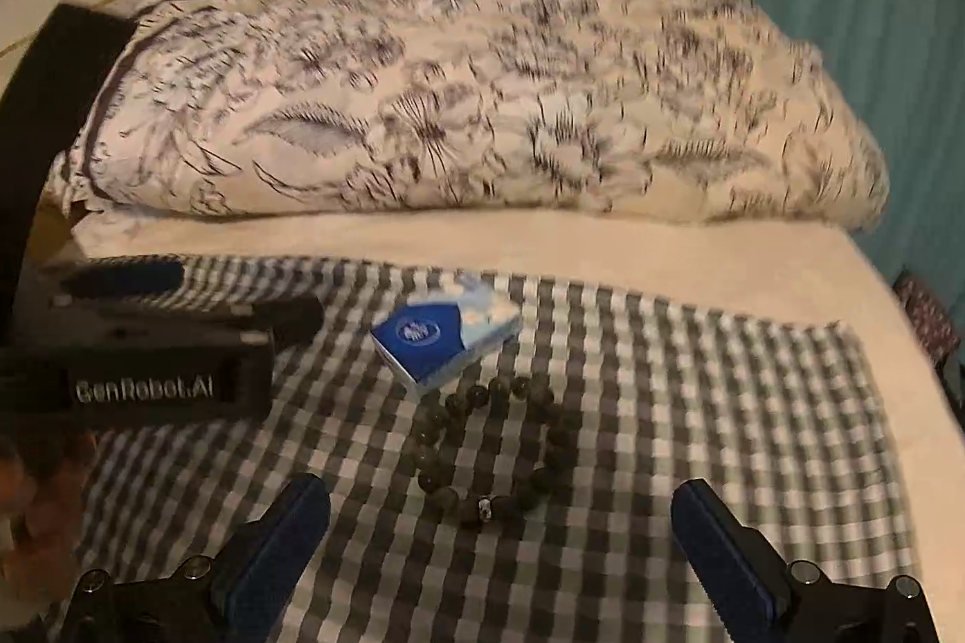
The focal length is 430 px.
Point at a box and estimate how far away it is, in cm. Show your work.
Position in the image: (431, 338)
Edges: (390, 366), (496, 295)
Size in the image = √((496 - 390)² + (366 - 295)²) = 128 px
Actual size ≈ 7.1 cm
Depth = focal length × actual size / size in the image = 430 × 7.1 / 128 = 23.9 cm
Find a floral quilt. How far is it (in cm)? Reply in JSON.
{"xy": [404, 78], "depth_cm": 29.9}
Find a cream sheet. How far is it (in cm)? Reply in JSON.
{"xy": [765, 268], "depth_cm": 30.2}
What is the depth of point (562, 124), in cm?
29.8
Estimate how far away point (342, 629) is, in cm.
14.4
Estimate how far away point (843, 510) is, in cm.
16.0
